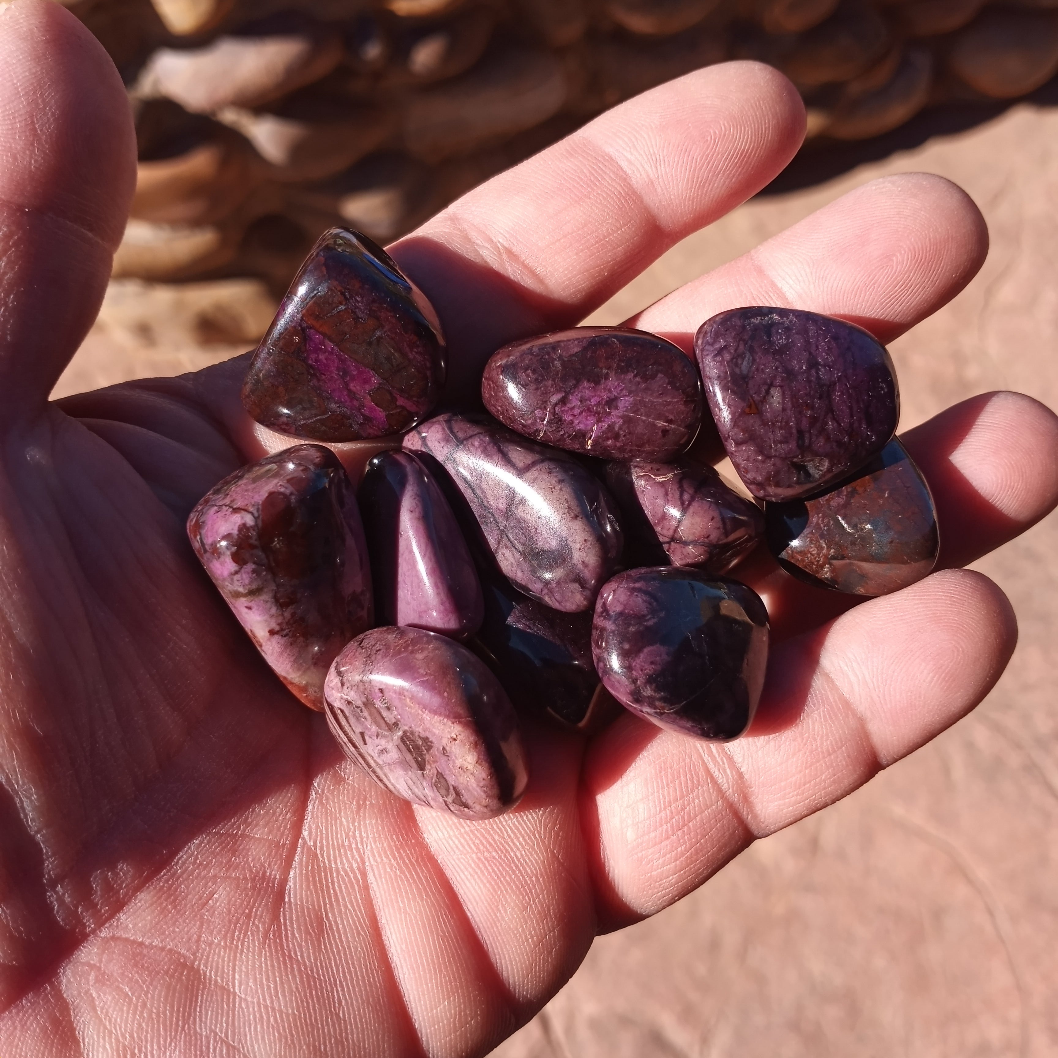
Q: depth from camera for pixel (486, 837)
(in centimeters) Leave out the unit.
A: 20.8
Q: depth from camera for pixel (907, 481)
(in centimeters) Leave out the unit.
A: 21.7
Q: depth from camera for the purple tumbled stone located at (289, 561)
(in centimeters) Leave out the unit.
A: 20.3
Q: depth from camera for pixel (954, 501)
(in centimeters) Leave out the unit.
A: 22.9
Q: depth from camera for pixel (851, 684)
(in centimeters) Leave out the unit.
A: 21.3
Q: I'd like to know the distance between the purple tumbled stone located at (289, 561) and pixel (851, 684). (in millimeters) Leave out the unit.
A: 79
